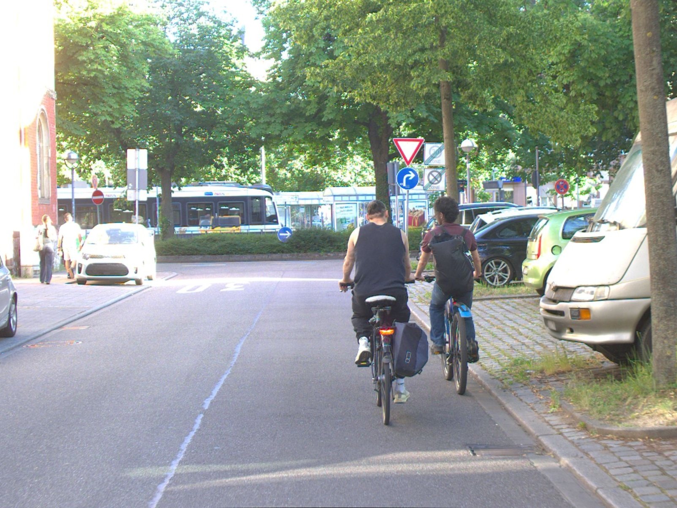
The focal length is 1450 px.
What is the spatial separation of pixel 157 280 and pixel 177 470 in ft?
86.8

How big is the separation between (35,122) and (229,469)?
3161 centimetres

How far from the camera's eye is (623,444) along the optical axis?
9853mm

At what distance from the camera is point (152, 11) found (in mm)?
48468

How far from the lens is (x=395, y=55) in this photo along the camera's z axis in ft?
77.8

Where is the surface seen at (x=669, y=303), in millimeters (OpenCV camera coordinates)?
(2449, 367, 10751)

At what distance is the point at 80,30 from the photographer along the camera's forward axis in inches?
1833

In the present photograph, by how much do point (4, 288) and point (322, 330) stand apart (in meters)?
4.38

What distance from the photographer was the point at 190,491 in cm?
859

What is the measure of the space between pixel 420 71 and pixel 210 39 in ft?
99.8

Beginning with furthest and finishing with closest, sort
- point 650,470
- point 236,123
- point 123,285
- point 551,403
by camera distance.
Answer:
1. point 236,123
2. point 123,285
3. point 551,403
4. point 650,470

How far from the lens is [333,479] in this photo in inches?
350

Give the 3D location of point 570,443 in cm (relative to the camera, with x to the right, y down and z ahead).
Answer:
(163, 132, 1017)

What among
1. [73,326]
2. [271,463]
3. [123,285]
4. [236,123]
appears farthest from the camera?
[236,123]

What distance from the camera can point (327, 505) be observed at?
8.05 meters

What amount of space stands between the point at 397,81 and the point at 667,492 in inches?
806

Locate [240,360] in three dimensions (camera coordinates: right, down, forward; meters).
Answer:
(-1.09, 1.18, 16.12)

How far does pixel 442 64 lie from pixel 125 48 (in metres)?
28.5

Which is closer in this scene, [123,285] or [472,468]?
[472,468]

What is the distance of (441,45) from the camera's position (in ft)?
77.2

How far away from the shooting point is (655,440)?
9709 millimetres

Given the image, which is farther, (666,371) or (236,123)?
(236,123)
